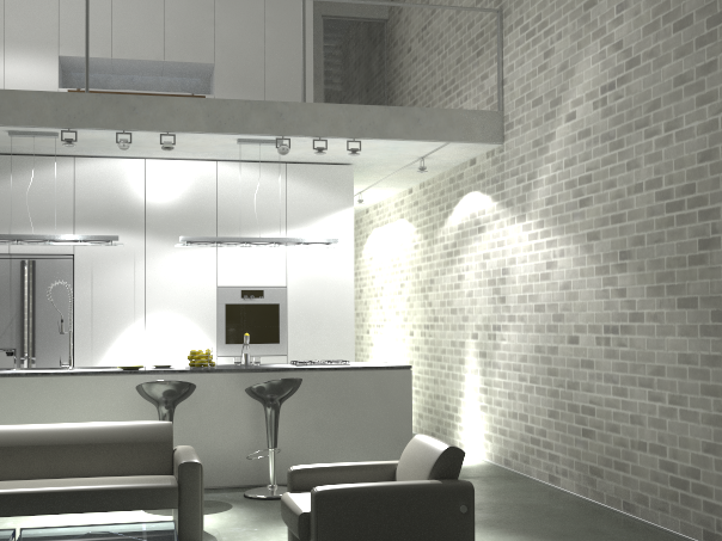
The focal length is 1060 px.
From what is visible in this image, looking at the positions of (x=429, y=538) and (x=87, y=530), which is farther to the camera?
(x=87, y=530)

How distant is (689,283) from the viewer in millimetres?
6495

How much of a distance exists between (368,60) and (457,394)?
522cm

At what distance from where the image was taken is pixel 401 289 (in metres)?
13.5

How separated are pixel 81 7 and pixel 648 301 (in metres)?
8.30

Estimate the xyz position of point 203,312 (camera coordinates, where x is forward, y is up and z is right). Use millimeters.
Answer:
(10611, -419, -1563)

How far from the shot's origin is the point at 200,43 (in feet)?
42.2

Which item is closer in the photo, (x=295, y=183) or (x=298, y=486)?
(x=298, y=486)

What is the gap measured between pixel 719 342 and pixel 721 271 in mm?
415

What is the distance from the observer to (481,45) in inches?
411

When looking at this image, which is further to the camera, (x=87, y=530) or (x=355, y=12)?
(x=355, y=12)

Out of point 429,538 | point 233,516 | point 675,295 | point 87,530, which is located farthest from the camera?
point 233,516

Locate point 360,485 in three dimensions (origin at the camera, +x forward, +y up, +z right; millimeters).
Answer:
(5297, -1079, -2)

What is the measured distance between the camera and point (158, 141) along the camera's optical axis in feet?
31.7

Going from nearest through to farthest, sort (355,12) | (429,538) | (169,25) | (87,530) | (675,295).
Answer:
(429,538), (87,530), (675,295), (169,25), (355,12)

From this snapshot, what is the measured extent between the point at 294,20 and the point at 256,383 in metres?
5.90

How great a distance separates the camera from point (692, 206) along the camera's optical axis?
21.2 ft

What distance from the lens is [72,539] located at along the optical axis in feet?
17.9

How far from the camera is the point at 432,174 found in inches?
468

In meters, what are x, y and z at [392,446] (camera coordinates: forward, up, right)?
(9.01, -1.50, 0.27)

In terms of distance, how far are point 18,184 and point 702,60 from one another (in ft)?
21.8

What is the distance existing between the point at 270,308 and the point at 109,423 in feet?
12.8

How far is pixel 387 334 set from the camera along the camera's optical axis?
1414 centimetres
